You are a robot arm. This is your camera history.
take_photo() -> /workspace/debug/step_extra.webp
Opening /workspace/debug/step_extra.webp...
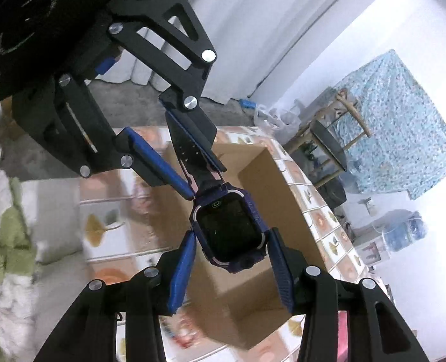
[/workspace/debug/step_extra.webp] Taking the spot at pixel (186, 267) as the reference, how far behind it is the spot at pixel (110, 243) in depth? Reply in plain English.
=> The additional distance from the camera to the spot at pixel (110, 243), beyond the spot at pixel (186, 267), is 17.8 cm.
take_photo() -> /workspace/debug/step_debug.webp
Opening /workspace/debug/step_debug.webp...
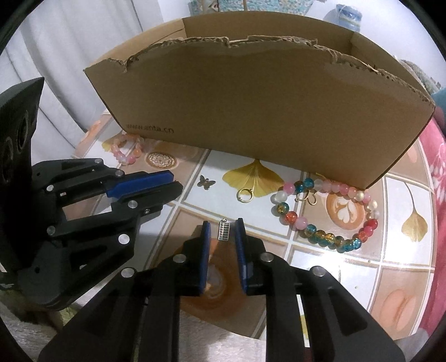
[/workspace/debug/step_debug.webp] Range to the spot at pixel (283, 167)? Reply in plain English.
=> The spot at pixel (283, 167) lies at roughly 14.9 cm from the camera.
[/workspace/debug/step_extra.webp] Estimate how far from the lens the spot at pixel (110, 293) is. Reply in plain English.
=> The spot at pixel (110, 293) appears at a camera distance of 6.2 cm.
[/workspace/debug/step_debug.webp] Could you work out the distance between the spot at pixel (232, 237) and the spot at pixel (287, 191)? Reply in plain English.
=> Going straight from the spot at pixel (232, 237) to the spot at pixel (287, 191) covers 5.7 cm.
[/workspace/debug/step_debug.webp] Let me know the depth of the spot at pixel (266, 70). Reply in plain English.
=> The camera is separated from the spot at pixel (266, 70) by 7.5 cm.
